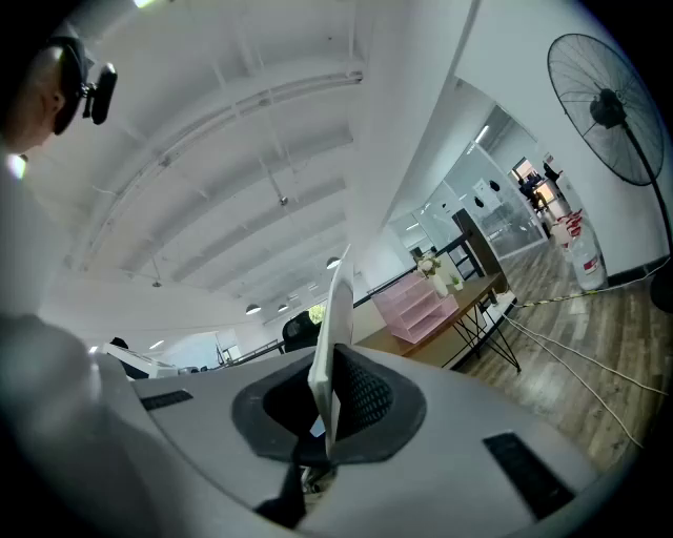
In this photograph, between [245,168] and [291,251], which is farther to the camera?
[291,251]

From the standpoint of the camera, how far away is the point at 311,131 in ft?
7.14

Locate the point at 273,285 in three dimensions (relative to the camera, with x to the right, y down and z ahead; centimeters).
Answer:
(-239.7, 76.3, 603.6)

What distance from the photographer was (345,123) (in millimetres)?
2262

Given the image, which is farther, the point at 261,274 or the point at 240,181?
the point at 261,274

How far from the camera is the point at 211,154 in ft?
5.51

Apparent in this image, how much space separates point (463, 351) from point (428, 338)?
1.05m

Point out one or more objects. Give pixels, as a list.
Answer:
- notebook [339,316]

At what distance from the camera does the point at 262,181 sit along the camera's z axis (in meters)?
2.59

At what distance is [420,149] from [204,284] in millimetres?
6013

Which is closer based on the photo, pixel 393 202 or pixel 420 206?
pixel 393 202

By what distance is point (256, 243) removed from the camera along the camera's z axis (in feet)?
13.38

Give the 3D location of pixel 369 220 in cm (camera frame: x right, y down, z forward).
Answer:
(88.2, -115.6, 385.0)

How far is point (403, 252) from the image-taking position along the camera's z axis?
3811 mm

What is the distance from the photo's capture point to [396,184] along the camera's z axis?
89.84 inches

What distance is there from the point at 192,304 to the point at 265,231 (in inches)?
136.19

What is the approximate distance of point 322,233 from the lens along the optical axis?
5.28 metres

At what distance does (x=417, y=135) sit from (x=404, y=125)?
0.793 ft
